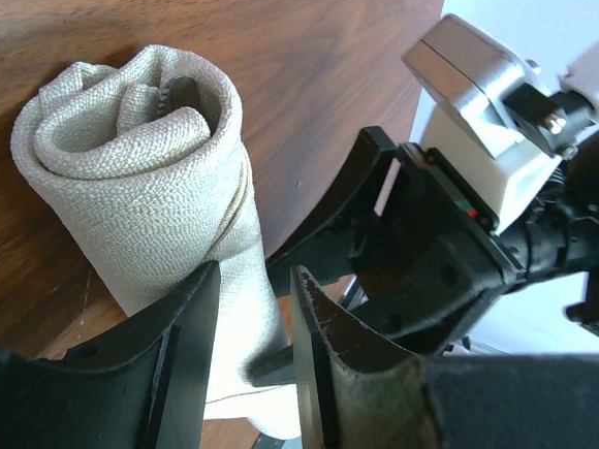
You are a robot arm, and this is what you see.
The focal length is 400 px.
<question>In this picture, the cloth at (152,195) is left of the gripper or right?</question>
<answer>left</answer>
<question>Quick one: depth of the cloth? No need to be exact. Write numbers in words.</question>
<answer>four inches</answer>
